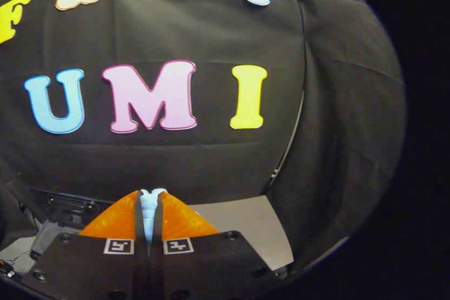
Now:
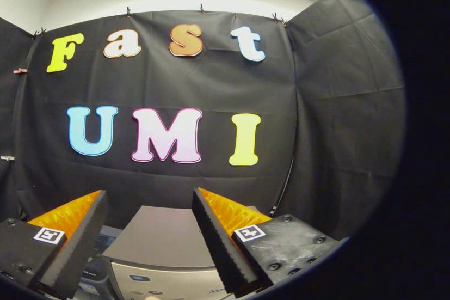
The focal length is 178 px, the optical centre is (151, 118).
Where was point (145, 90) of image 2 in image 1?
[115, 42]
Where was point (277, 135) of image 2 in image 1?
[283, 95]
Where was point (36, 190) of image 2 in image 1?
[23, 178]
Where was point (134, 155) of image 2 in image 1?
[114, 127]
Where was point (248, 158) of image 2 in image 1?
[252, 120]
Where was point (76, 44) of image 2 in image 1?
[23, 5]
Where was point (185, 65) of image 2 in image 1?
[167, 6]
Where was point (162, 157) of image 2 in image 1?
[149, 124]
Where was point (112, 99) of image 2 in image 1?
[74, 60]
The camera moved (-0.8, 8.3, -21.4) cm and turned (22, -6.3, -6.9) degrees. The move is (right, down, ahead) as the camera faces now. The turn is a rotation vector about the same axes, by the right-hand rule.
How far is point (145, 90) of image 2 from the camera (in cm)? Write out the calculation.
Match in image 1: (115, 42)
Lens distortion: too large to triangulate
Estimated depth ≈ 91.8 cm
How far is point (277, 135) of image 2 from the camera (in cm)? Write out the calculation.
Match in image 1: (283, 95)
Lens distortion: too large to triangulate
Estimated depth ≈ 75.4 cm
